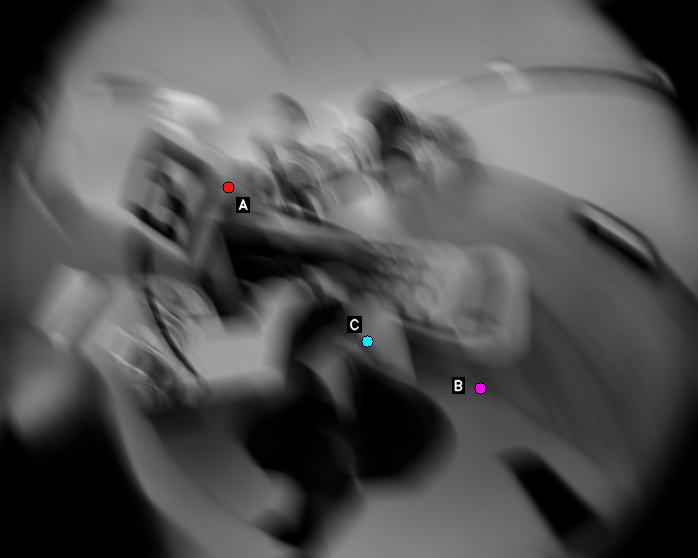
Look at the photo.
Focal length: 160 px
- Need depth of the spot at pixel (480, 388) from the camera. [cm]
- Somewhere near 8.1 centimetres.
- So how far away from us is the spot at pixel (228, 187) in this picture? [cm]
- 9.2 centimetres or so.
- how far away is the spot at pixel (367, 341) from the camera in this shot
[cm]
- Depth: 10.8 centimetres.
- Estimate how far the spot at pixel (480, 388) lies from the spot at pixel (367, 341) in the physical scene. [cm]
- Approximately 8.6 centimetres.
